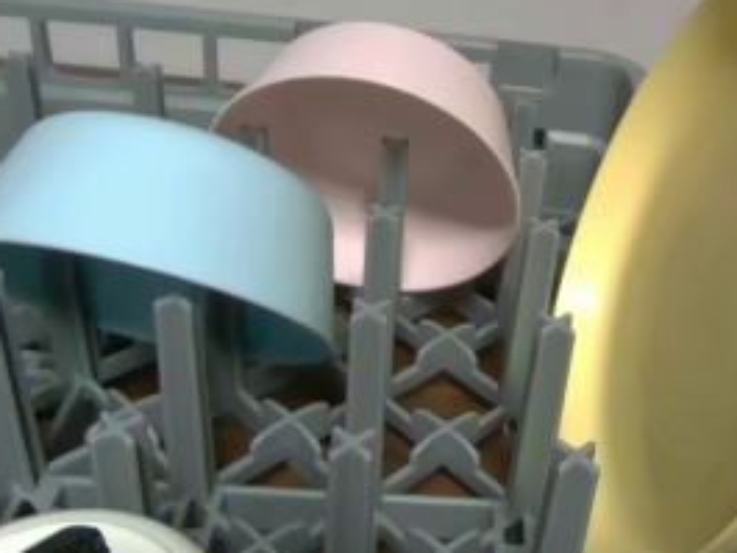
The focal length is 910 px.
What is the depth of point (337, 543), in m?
0.216
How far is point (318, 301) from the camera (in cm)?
27.3
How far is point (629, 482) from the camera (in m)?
0.285
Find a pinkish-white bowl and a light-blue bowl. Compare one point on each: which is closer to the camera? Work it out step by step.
Pinkish-white bowl: pixel (365, 84), depth ≈ 31.5 cm
Light-blue bowl: pixel (129, 195), depth ≈ 23.9 cm
Comparison: 23.9 < 31.5
Closer: light-blue bowl
